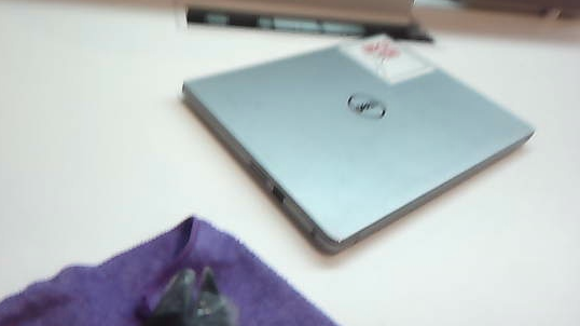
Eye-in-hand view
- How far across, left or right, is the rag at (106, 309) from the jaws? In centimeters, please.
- My estimate is 7.4cm left.
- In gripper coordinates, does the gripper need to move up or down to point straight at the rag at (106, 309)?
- Move down.
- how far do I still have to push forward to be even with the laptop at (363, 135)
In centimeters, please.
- I'd say 33.5cm.
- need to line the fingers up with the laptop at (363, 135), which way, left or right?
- The answer is right.
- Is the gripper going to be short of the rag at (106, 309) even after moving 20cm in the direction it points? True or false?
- false
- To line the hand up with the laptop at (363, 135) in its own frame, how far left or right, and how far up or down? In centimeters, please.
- Shift 12.3cm right and 18.7cm down.
